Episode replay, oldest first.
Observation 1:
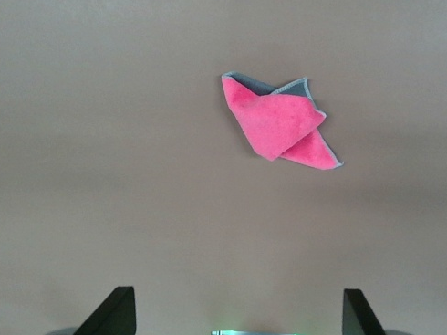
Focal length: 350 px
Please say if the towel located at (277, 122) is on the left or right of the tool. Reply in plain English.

My answer: right.

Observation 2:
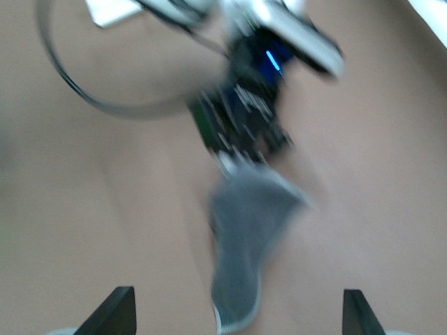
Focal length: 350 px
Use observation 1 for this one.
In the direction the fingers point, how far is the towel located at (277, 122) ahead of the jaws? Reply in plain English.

The towel located at (277, 122): 0.370 metres.

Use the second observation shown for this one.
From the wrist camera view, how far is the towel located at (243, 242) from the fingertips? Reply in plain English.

Looks like 0.360 metres.

